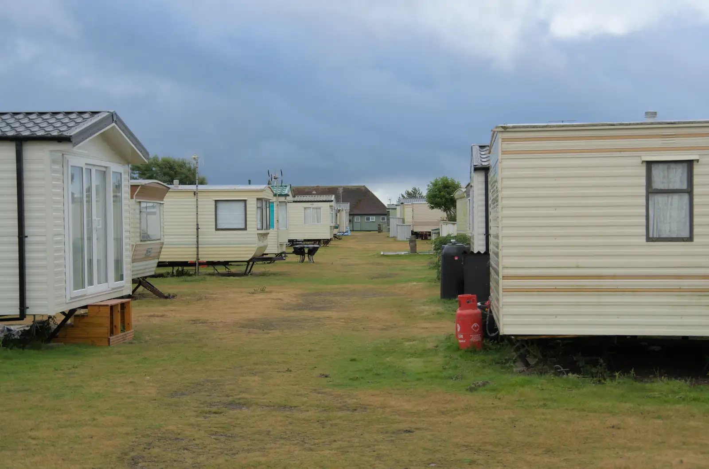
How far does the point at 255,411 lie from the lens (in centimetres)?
628

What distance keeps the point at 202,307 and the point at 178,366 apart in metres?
5.77

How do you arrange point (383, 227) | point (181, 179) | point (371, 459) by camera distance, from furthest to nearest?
point (383, 227)
point (181, 179)
point (371, 459)

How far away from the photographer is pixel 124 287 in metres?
10.6

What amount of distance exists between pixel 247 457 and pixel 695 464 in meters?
3.09

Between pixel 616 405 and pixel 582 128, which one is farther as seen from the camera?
pixel 582 128

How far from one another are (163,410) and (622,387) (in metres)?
4.33

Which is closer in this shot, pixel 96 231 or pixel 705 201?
pixel 705 201

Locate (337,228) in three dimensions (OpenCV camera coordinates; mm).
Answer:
(-1395, -471, 56969)

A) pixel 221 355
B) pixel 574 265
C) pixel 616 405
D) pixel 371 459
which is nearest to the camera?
pixel 371 459

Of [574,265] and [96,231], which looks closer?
[574,265]

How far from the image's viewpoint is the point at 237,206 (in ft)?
71.0

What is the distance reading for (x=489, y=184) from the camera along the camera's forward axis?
30.8 ft

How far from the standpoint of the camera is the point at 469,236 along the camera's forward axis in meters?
19.0

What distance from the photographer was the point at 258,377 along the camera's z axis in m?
7.71

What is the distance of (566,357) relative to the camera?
795 cm

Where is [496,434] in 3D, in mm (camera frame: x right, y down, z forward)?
(1118, 1573, 5484)

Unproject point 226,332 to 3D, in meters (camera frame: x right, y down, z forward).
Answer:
(-2.01, 1.53, 10.90)

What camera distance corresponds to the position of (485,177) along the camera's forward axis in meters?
15.2

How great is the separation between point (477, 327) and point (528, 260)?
5.49 feet

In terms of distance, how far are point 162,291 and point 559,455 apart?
13530 mm

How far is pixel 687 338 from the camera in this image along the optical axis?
7488 mm

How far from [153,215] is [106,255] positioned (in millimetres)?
6259
